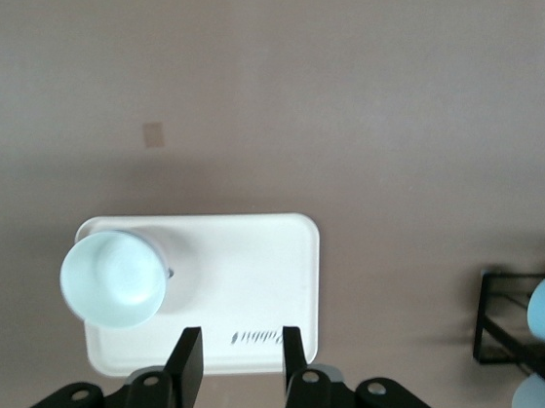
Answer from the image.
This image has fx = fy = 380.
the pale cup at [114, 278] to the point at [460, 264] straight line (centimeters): 45
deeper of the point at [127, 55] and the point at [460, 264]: point at [460, 264]
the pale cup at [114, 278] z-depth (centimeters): 47
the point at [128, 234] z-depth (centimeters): 42
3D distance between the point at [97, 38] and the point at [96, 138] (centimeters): 12
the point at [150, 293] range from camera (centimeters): 47
